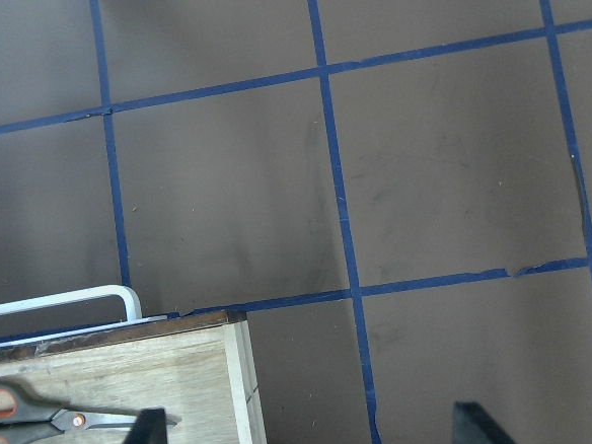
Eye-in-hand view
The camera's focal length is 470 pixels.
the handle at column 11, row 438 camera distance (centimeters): 38.6
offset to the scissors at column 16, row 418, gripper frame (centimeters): left by 22.4 / down by 10.8 / forward by 21.4
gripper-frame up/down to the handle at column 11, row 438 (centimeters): down by 12.5
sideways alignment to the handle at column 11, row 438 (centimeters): left by 22.8
